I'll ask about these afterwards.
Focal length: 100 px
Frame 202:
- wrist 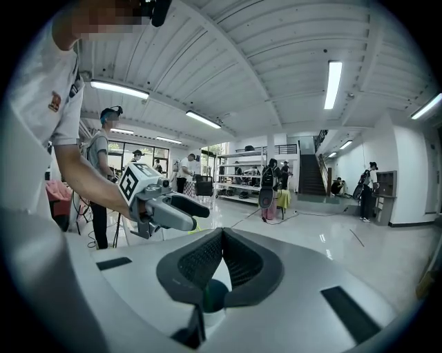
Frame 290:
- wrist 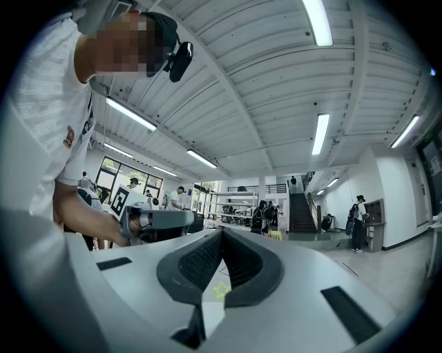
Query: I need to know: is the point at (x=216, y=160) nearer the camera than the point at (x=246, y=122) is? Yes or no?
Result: No.
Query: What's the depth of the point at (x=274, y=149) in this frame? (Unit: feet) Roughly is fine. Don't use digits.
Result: Nine feet.
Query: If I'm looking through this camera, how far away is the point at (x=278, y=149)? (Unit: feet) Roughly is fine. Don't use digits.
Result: Nine feet.
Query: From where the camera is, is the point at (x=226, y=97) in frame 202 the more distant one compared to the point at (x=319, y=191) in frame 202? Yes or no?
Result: No.
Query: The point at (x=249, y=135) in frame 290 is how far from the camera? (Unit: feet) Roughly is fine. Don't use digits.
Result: Eight feet.
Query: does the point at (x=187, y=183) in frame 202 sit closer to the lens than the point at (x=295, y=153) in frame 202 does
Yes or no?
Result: Yes.
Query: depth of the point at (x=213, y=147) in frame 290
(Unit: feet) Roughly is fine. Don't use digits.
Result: Ten feet.
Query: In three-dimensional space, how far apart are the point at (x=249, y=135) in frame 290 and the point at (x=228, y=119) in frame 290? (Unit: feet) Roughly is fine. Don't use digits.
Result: Two feet.
